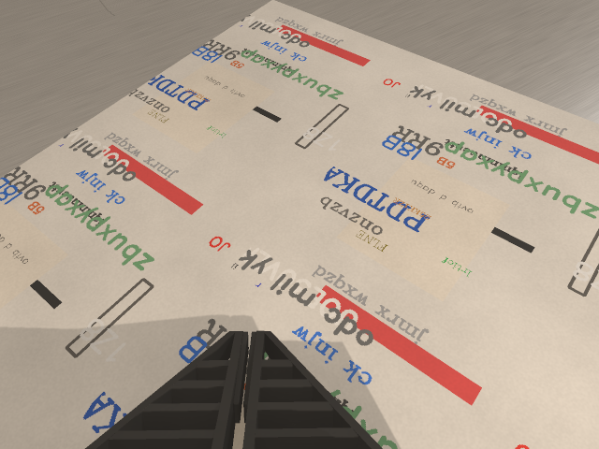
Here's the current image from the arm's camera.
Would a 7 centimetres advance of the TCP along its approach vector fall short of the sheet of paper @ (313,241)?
No

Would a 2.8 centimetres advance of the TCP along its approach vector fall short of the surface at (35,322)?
No

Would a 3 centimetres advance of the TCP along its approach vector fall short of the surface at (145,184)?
Yes

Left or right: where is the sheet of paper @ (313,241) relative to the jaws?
Right

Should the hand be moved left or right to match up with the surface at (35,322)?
Left

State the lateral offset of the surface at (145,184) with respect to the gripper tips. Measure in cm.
Left 4.0 centimetres

